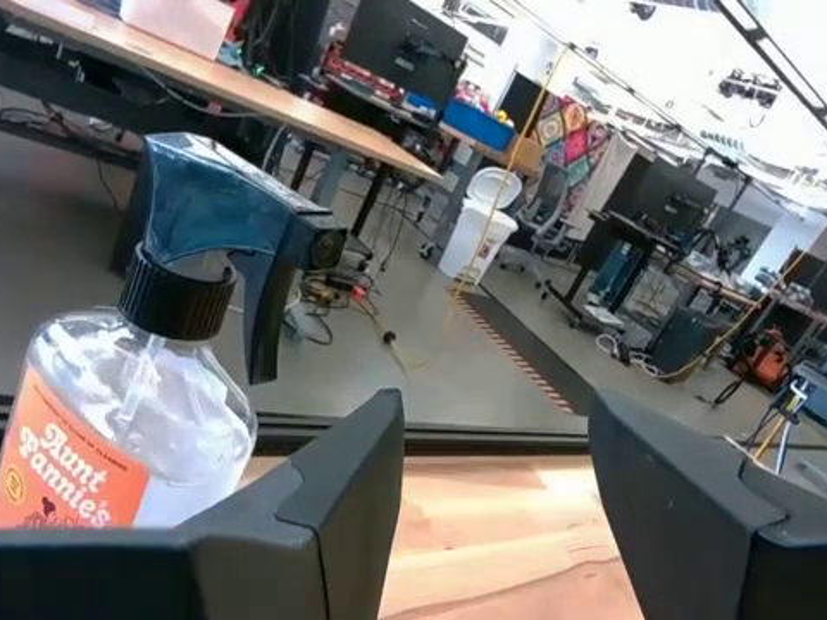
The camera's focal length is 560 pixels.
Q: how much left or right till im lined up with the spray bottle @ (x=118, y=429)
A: left: 112 millimetres
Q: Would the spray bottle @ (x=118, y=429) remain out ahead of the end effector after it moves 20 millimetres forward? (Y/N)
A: Y
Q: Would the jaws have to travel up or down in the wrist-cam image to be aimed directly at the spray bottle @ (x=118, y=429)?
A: down
